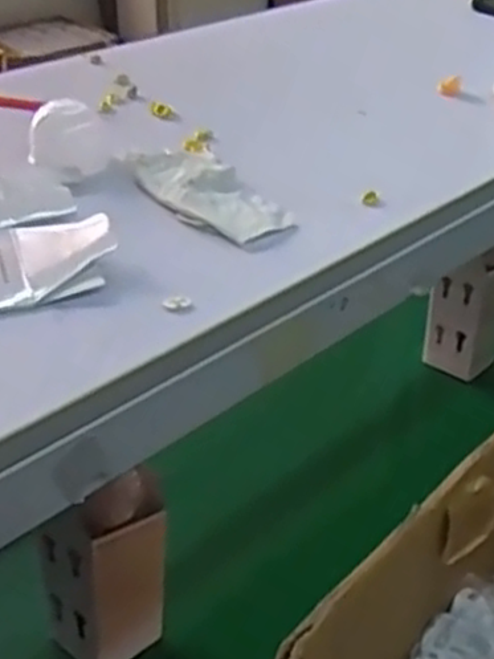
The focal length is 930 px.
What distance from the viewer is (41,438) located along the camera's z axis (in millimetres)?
415

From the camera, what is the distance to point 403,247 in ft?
1.89

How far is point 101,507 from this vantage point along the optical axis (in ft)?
2.55

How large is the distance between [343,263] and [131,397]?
16.0 centimetres

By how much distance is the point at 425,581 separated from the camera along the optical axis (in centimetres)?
69.2

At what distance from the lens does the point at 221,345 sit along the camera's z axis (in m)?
0.48

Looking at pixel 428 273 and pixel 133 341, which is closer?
pixel 133 341

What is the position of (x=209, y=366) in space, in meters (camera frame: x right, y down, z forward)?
(-0.018, 0.019, 0.476)

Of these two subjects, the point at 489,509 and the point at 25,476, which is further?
the point at 489,509

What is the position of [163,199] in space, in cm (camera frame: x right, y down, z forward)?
(-5.1, -8.0, 58.4)

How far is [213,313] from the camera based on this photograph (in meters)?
0.48

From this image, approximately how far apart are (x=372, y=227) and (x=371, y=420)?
0.68 m

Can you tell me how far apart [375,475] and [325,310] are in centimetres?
73.0

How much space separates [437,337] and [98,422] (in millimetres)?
873

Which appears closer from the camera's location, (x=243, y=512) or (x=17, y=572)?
(x=17, y=572)

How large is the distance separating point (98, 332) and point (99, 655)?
46.9 centimetres

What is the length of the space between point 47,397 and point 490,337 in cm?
90.0

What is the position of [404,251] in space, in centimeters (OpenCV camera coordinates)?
(9.9, -4.9, 57.7)

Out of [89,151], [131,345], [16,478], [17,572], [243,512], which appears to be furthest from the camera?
[243,512]

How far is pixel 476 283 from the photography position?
1187 millimetres

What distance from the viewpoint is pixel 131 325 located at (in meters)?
0.48

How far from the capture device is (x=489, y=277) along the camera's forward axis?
1182 millimetres

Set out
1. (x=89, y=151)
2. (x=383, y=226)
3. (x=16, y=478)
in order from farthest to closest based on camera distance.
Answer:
1. (x=89, y=151)
2. (x=383, y=226)
3. (x=16, y=478)
